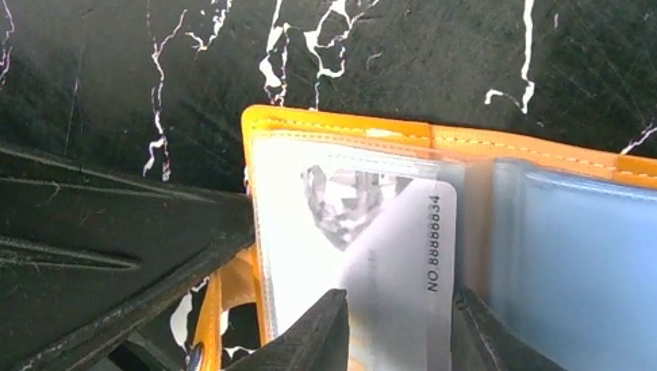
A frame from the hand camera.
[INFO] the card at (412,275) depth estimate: 6 inches.
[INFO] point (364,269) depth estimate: 6 inches.
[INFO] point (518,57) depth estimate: 5 inches.
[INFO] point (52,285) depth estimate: 6 inches.
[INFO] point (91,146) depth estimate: 8 inches.
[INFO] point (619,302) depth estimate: 5 inches.
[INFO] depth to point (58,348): 5 inches.
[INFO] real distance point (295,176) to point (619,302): 3 inches.
